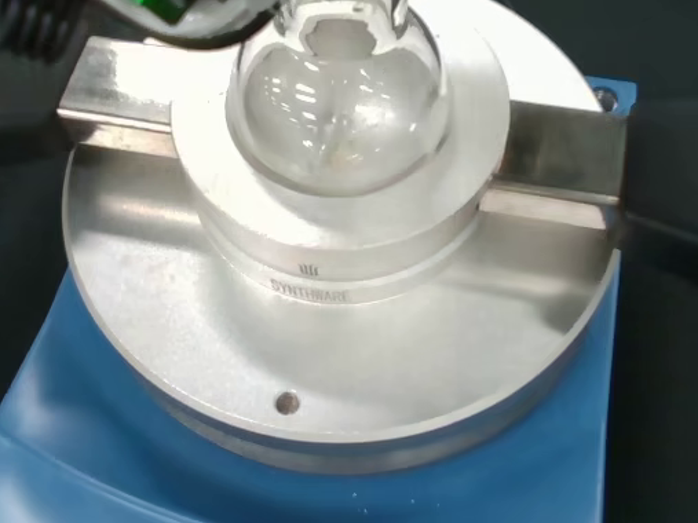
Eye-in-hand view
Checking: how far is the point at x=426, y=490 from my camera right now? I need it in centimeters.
It's 22.7 centimeters away.
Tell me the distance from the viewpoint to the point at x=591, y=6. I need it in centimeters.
Roughly 36.5 centimeters from the viewpoint.
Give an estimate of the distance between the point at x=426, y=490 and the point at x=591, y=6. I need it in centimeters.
roughly 23.6 centimeters
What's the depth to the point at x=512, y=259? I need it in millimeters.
Roughly 220 millimeters.
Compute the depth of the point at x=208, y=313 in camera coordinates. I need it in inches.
The depth is 8.5 inches.
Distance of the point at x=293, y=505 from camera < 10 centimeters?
No
